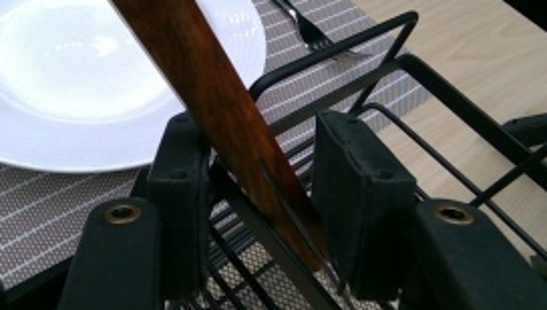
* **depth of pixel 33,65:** 9.4 inches.
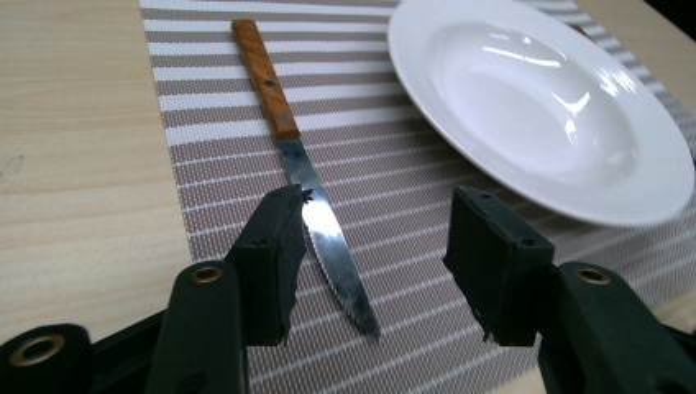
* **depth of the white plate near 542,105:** 10.4 inches.
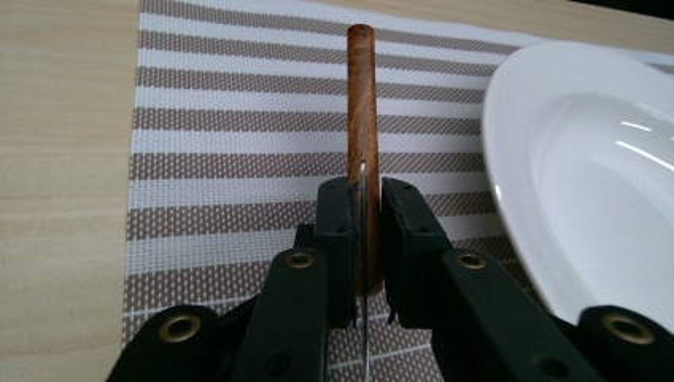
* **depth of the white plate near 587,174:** 7.1 inches.
